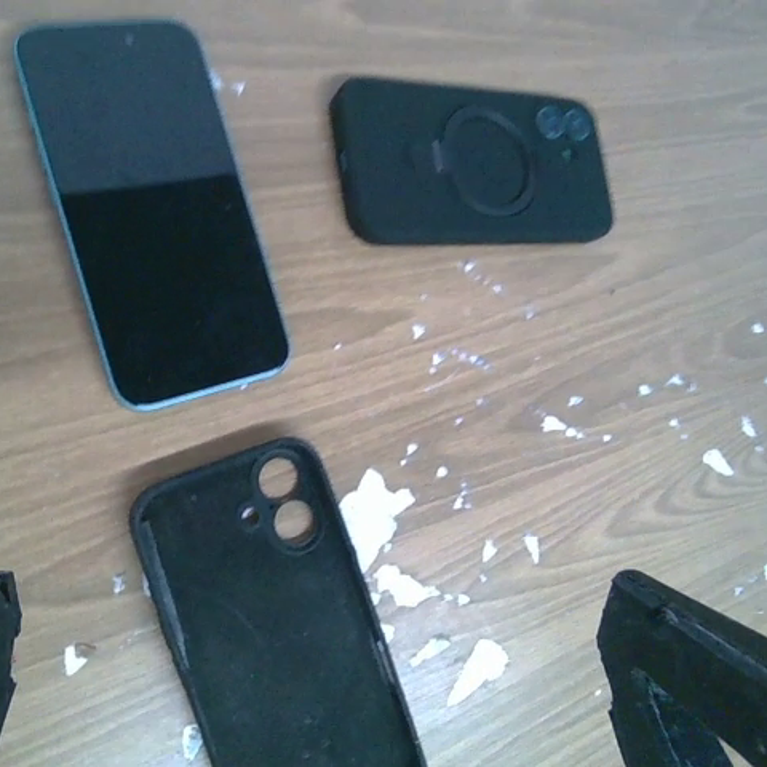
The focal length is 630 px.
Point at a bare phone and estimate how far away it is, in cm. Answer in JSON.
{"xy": [152, 206], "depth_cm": 23.6}
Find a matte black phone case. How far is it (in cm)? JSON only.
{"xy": [269, 622], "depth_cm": 23.4}
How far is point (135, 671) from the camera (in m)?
0.219
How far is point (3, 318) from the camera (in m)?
0.219
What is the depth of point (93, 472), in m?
0.223
